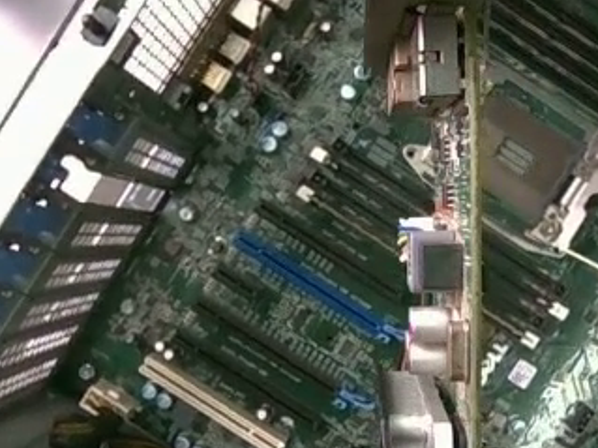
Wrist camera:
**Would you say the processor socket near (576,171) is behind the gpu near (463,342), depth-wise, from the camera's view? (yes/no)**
yes

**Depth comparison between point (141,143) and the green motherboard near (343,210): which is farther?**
The green motherboard near (343,210) is the more distant one.

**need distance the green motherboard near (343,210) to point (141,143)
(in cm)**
Approximately 12.2 cm.

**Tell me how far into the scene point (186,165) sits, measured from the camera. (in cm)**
Around 40.3 cm.

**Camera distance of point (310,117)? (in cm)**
I'd estimate 40.0 cm.

